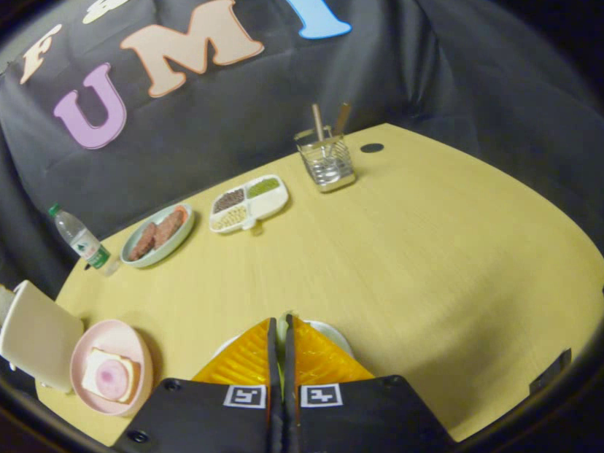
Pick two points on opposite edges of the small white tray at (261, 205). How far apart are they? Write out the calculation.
Real size ≈ 16.8 cm
Edges: (209, 221), (286, 189)
Apparent size = √((286 − 209)² + (221 − 189)²) = 83 px
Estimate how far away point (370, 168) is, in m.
0.44
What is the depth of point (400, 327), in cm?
18.0
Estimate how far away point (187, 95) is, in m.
0.57
